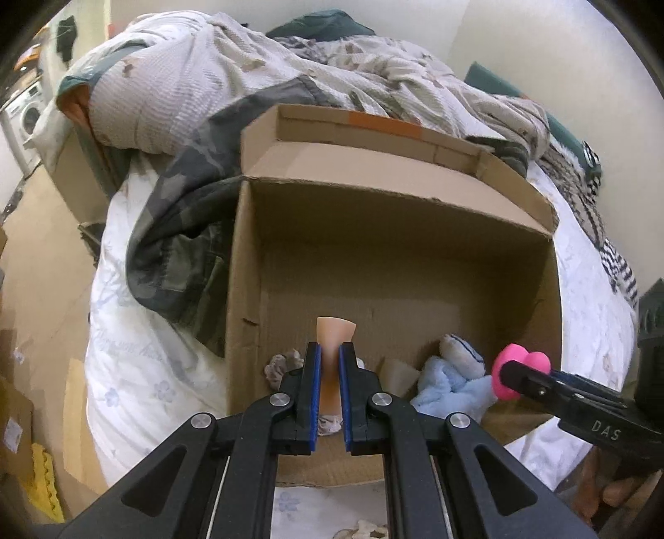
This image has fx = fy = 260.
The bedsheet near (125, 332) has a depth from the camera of 20 centimetres.
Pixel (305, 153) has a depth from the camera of 21 centimetres.
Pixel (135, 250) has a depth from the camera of 17 centimetres.
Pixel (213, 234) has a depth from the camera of 22 centimetres.
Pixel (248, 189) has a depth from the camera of 14 centimetres.
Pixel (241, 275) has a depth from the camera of 15 centimetres.
